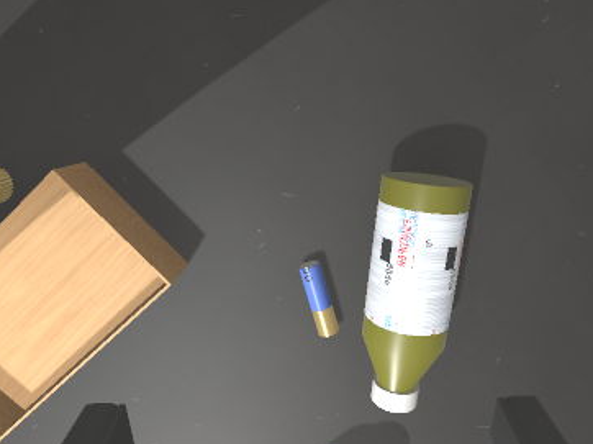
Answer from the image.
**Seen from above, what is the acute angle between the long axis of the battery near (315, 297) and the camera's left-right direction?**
about 74 deg

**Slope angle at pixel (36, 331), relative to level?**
about 0 deg

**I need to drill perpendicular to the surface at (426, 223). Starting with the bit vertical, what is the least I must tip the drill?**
about 5 deg

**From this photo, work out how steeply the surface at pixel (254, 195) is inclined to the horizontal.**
about 0 deg

